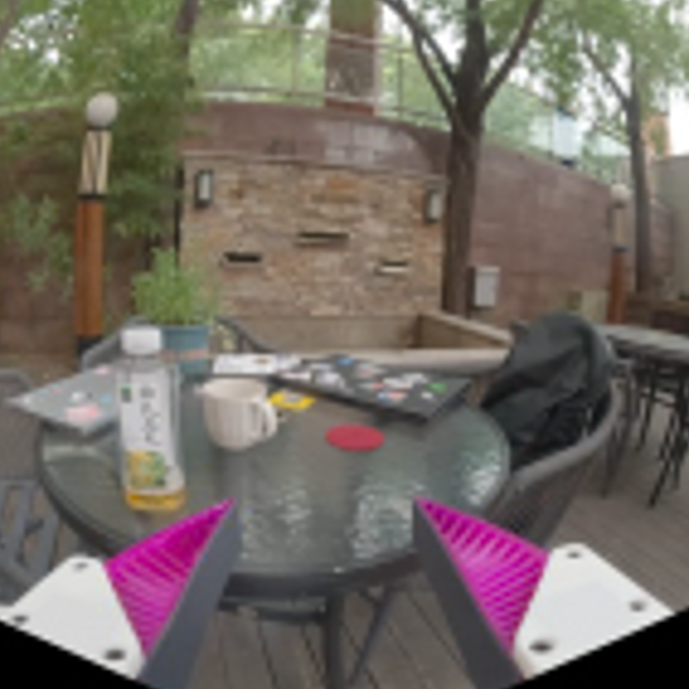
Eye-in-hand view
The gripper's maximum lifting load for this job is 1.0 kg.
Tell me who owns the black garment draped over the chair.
Can't tell from the photo.

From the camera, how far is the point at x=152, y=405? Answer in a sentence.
Judging by eye, the point at x=152, y=405 is 38.8 centimetres from the camera.

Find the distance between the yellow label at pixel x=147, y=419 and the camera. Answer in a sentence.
The yellow label at pixel x=147, y=419 has a depth from the camera of 39.0 centimetres.

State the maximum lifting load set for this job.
The maximum lifting load is 1.0 kg.

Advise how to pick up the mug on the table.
Grip it gently and keep it upright.

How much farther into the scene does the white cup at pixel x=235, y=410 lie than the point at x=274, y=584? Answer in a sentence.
Seen from the camera, the white cup at pixel x=235, y=410 lies further off than the point at x=274, y=584 by about 22.1 centimetres.

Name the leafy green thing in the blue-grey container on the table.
A potted plant.

